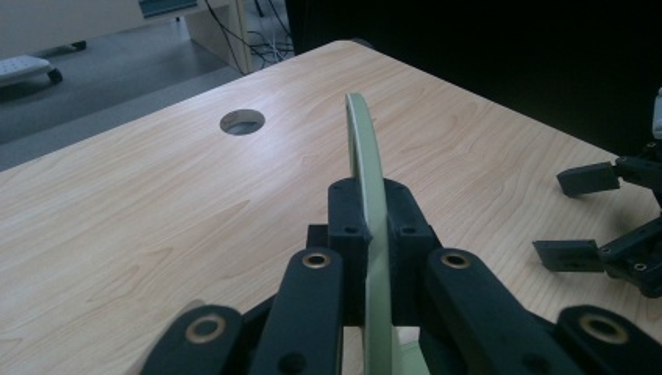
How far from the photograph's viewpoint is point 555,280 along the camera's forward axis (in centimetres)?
24.8

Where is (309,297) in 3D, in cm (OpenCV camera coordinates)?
(-0.4, 2.0, 6.1)

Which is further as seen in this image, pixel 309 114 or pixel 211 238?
pixel 309 114

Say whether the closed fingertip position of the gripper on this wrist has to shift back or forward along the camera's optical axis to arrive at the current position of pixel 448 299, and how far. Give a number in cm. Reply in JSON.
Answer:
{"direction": "back", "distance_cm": 5.2}

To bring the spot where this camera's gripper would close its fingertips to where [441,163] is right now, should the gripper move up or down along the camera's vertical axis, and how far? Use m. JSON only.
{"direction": "up", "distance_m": 0.031}

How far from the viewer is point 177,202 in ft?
0.960

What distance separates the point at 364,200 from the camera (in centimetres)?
8.8

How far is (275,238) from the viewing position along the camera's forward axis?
0.269 m

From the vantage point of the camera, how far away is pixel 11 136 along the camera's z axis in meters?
1.259

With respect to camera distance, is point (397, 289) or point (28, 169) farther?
point (28, 169)

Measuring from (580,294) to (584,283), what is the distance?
11mm

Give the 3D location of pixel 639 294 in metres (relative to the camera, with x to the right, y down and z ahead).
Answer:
(0.221, 0.076, 0.241)

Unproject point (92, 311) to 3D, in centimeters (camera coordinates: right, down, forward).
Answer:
(-15.9, 8.3, 22.5)

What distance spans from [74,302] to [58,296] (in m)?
0.014

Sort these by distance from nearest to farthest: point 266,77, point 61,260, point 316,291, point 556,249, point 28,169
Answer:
point 316,291 → point 556,249 → point 61,260 → point 28,169 → point 266,77

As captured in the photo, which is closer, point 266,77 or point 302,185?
point 302,185

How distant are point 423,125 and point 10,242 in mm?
387

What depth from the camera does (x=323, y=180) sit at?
1.033ft

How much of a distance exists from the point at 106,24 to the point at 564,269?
57.74 inches

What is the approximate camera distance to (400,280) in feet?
0.262

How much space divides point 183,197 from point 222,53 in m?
1.592

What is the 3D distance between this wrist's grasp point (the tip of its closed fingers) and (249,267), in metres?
0.162

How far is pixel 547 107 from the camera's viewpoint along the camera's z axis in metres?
0.785

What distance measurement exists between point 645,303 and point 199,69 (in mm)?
1777

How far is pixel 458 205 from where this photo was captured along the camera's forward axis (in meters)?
0.296

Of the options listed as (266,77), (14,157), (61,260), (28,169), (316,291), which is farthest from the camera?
(14,157)

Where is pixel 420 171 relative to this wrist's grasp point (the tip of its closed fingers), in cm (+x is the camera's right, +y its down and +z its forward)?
(7.6, -2.3, 21.2)
